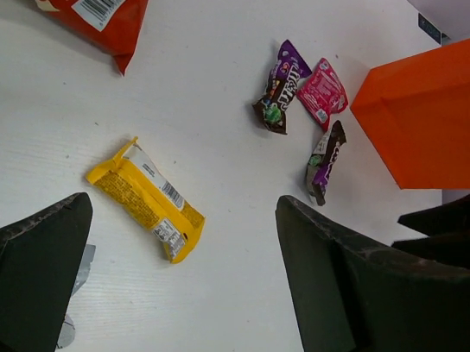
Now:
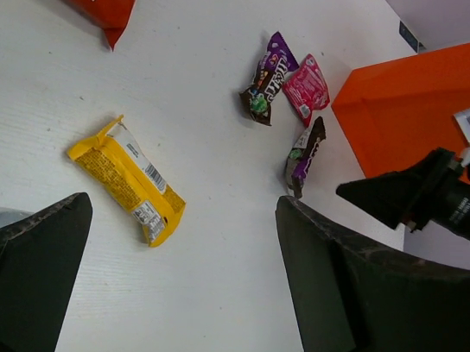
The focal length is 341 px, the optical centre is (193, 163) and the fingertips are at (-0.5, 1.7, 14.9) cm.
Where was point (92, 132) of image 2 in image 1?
[109, 155]
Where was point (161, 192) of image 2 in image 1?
[180, 209]
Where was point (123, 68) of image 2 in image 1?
[135, 91]
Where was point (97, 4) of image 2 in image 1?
[104, 34]
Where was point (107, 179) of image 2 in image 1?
[125, 199]
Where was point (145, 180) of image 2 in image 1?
[163, 198]
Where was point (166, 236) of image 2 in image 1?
[187, 252]
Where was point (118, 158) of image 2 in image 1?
[135, 179]
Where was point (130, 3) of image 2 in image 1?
[136, 30]
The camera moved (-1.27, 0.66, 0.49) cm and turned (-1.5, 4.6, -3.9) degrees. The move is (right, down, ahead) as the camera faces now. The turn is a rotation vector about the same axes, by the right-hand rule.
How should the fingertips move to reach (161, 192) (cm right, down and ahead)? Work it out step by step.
Match in image 1: (180, 209)
Lens distortion: small, but the point shifts too little to triangulate reliably
Depth by eye ≈ 34.5 cm
Right of the camera = (x - centre x) * depth / focal length = (161 - 193) * 34.5 / 341 = -3.2 cm
Down from the camera = (y - centre y) * depth / focal length = (192 - 163) * 34.5 / 341 = 2.9 cm
Offset = (right, down, depth) - fingertips = (-3.2, 2.9, 34.5) - (-0.5, 1.7, 14.9) = (-2.7, 1.2, 19.6) cm
If I closed now, would that point be between the fingertips? no
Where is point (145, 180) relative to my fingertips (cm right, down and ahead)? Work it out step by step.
Match in image 1: (163, 198)
Lens distortion: small
Corrected for the turn = (163, 198) rotated by (1.5, -4.6, 3.9) degrees = (133, 186)
Disparity in x = 133 - 145 = -12 px
Pixels from centre = 133 - 193 = -60 px
Depth = (focal length * move right - pixels from centre * move ahead) / disparity = (341 * (-1.27) - (-60) * 0.49) / (-12) = (-433.07 - (-29.4)) / (-12) = -403.67 / (-12) = 33.6 cm
Right of the camera = (x - centre x) * depth / focal length = (145 - 193) * 33.6 / 341 = -4.7 cm
Down from the camera = (y - centre y) * depth / focal length = (180 - 163) * 33.6 / 341 = 1.7 cm
Offset = (right, down, depth) - fingertips = (-4.7, 1.7, 33.6) - (-0.5, 1.7, 14.9) = (-4.2, 0.0, 18.7) cm
If I closed now, would that point be between the fingertips? no
